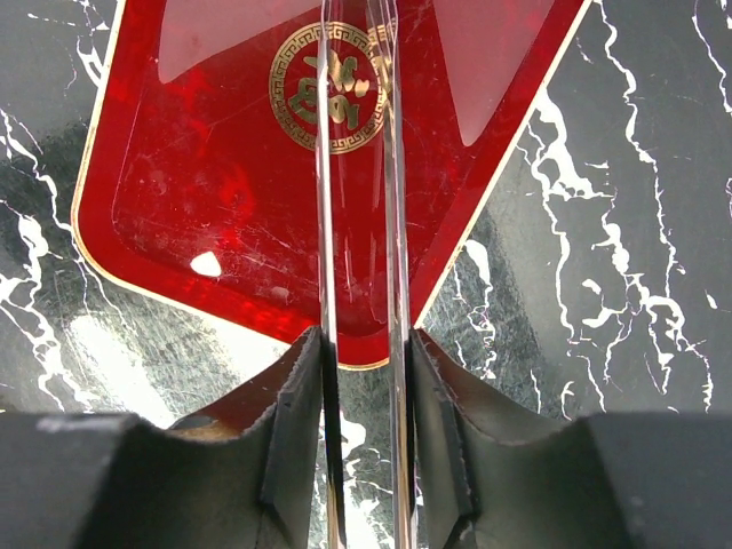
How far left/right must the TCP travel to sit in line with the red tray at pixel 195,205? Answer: It's 83 mm left.
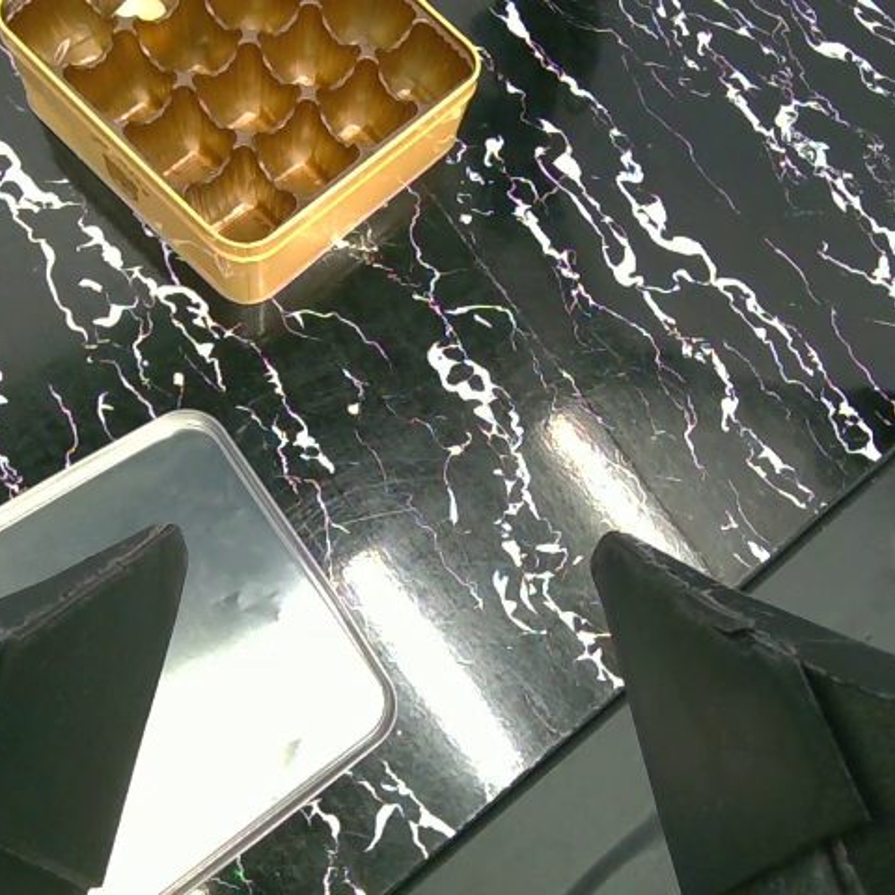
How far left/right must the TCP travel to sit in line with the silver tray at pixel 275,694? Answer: It's 57 mm left.
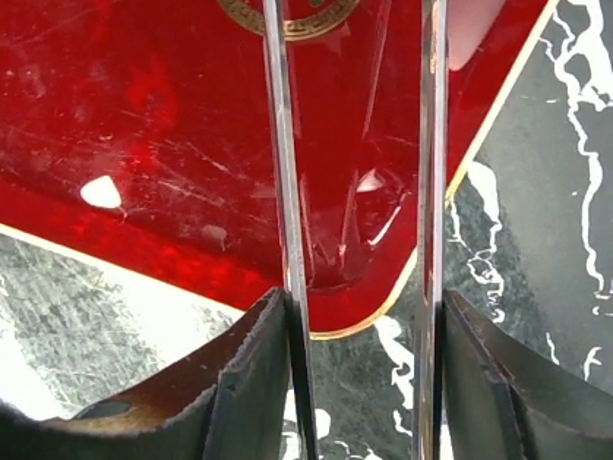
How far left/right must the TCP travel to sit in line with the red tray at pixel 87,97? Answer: It's 94 mm left.
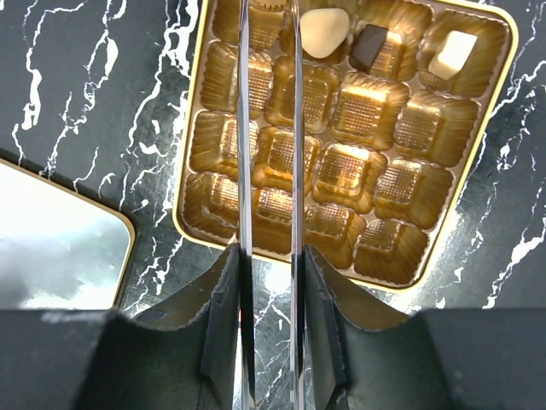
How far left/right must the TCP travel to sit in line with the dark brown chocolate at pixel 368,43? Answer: It's 62 mm right.
